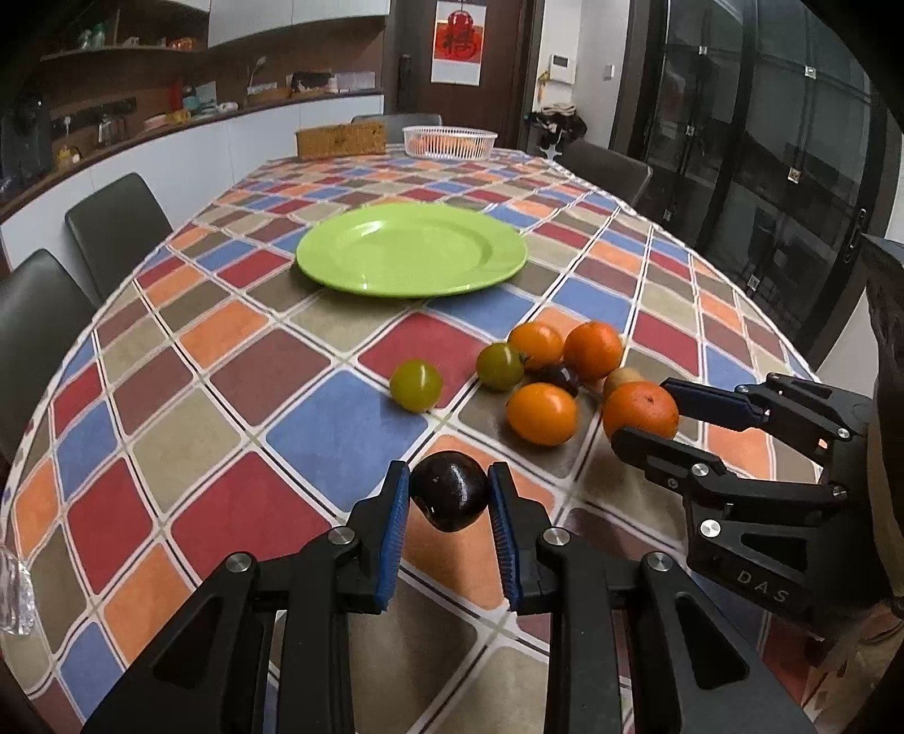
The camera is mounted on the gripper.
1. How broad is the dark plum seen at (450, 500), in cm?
Approx. 2.6cm
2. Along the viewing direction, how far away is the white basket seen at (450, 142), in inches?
Approx. 29.0in
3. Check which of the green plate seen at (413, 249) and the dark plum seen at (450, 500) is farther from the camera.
The green plate
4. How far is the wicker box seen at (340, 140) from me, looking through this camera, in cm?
Approx. 74.3cm
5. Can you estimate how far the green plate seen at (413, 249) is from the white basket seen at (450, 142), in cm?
Approx. 64.2cm
